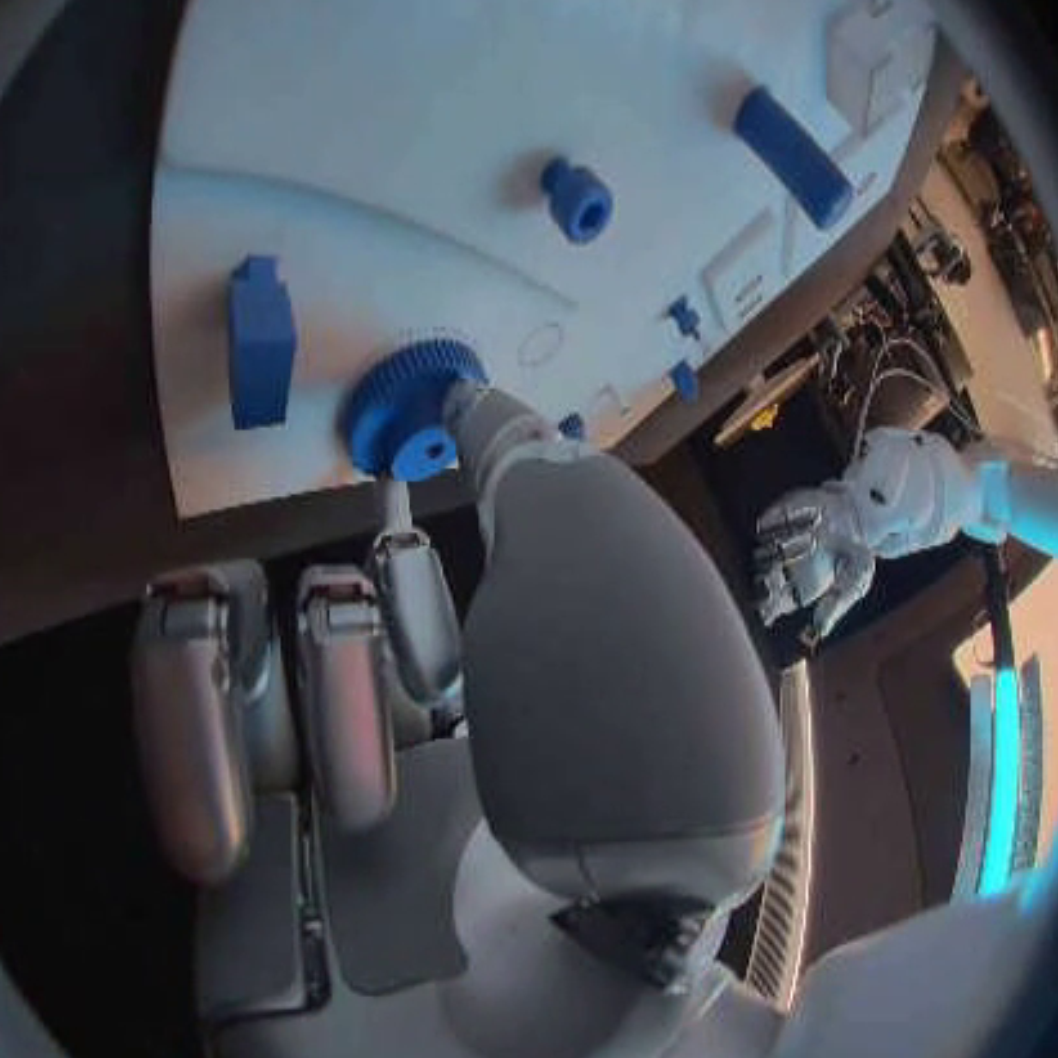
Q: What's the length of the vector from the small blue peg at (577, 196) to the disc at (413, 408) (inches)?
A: 3.2 in.
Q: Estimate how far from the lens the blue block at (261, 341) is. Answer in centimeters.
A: 5.2 cm.
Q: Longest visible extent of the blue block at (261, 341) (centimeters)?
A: 3.2 cm.
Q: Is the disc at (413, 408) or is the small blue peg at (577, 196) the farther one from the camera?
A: The disc.
